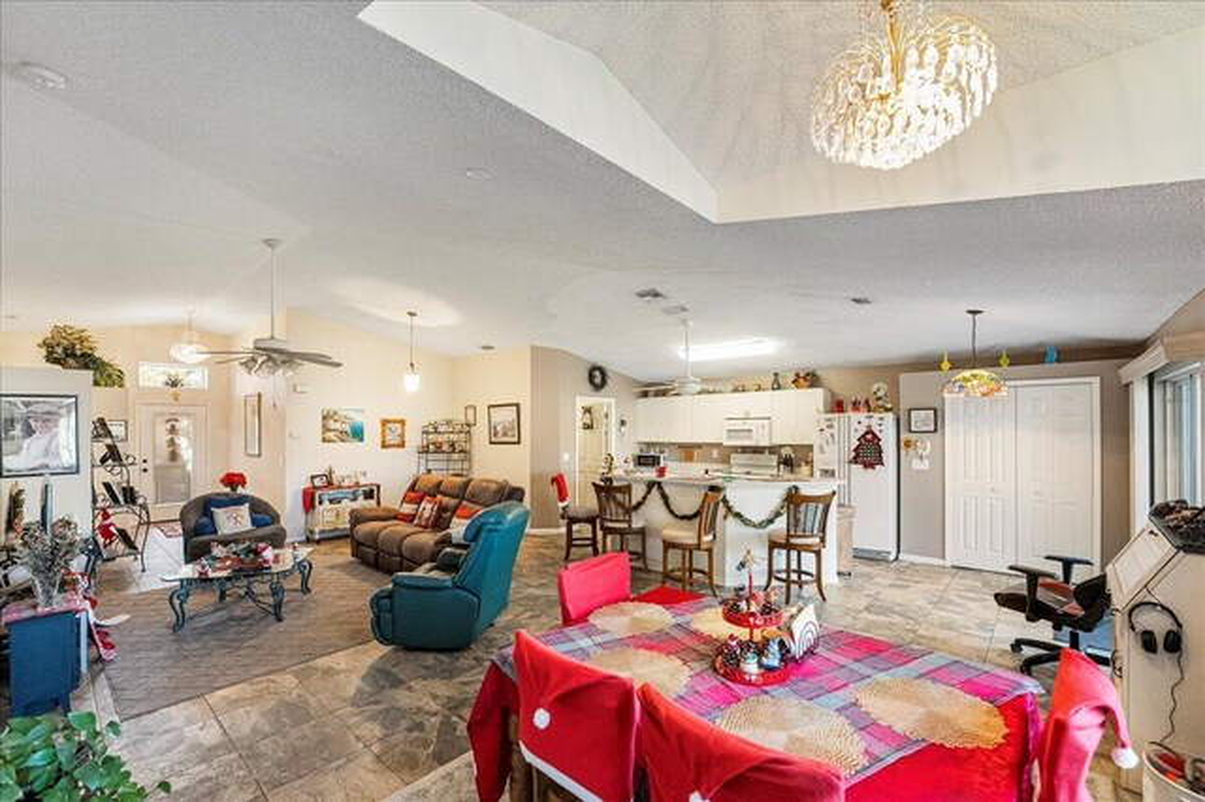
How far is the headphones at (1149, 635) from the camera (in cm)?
244.5
